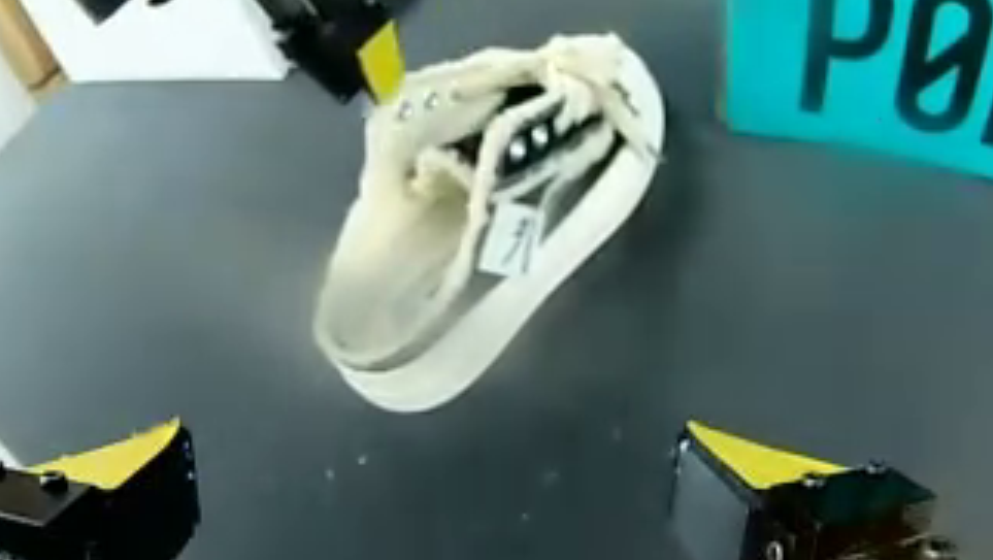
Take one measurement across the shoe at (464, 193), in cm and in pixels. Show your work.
Real size ≈ 12.5 cm
Endpoints: (375, 109), (560, 283)
Size in the image = √((560 − 375)² + (283 − 109)²) = 254 px
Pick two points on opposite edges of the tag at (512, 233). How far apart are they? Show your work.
Real size ≈ 3.7 cm
Endpoints: (499, 276), (522, 202)
Size in the image = √((522 − 499)² + (276 − 202)²) = 77 px
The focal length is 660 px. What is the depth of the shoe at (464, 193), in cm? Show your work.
Depth = focal length × real size ÷ size in the image = 660 × 12.5 ÷ 254 = 32.5 cm
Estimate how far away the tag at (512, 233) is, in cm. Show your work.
Depth = focal length × real size ÷ size in the image = 660 × 3.7 ÷ 77 = 31.7 cm
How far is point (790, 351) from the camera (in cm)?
27.6
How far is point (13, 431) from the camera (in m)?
0.366
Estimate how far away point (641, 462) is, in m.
0.263
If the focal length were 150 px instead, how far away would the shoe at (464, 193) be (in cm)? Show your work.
Depth = focal length × real size ÷ size in the image = 150 × 12.5 ÷ 254 = 7.4 cm
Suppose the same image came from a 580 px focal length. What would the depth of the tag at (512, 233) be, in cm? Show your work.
Depth = focal length × real size ÷ size in the image = 580 × 3.7 ÷ 77 = 27.9 cm
